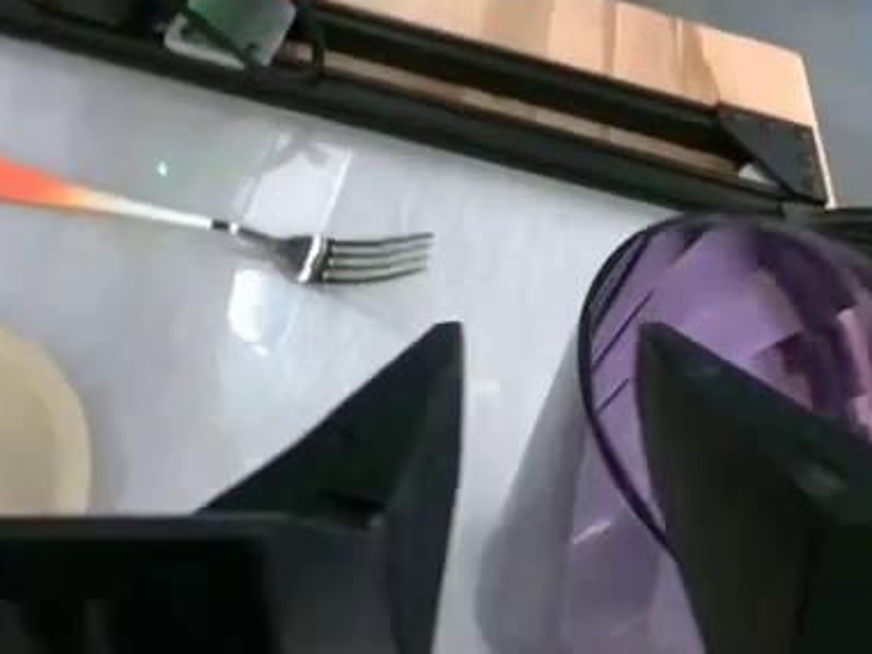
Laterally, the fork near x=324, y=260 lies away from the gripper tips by 9cm left.
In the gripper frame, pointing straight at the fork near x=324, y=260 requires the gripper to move down.
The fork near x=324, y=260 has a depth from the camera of 34cm.
